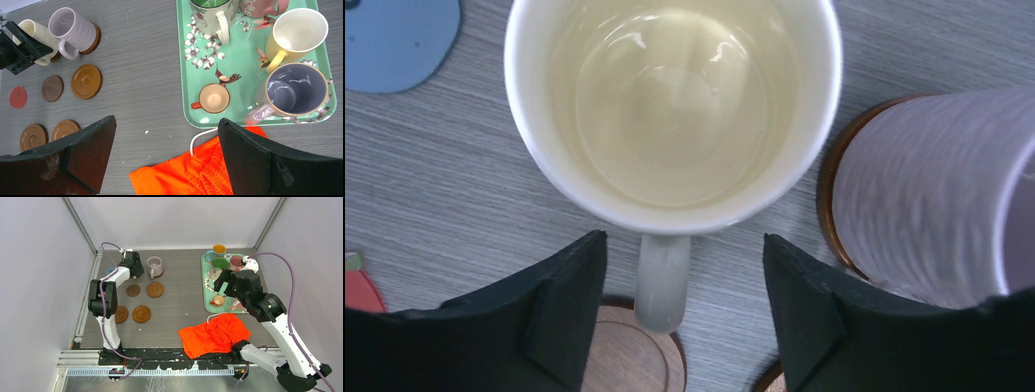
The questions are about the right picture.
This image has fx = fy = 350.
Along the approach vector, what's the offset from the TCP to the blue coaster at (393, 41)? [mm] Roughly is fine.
roughly 85 mm
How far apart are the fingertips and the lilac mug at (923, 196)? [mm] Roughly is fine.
roughly 91 mm
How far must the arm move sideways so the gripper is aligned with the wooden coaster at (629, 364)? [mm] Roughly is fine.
left by 31 mm
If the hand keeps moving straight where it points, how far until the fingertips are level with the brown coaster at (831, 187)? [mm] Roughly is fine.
roughly 41 mm
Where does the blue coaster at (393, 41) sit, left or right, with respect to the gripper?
left
